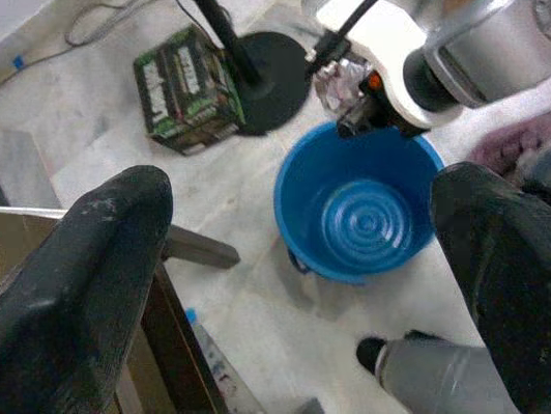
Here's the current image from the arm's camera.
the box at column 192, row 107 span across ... 8.5 in
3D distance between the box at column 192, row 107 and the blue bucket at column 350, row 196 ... 15.0 in
